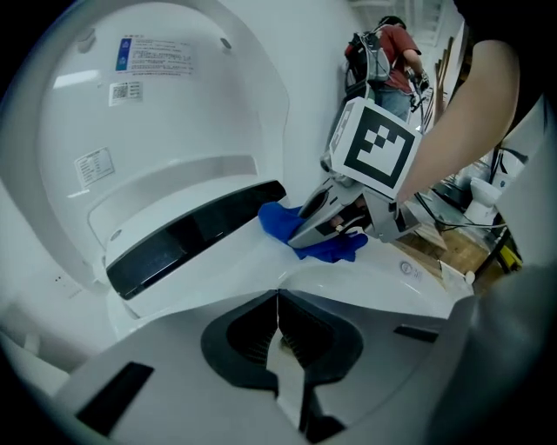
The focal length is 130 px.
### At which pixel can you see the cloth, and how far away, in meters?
column 278, row 222, 0.187 m

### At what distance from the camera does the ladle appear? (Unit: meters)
I don't see a ladle.

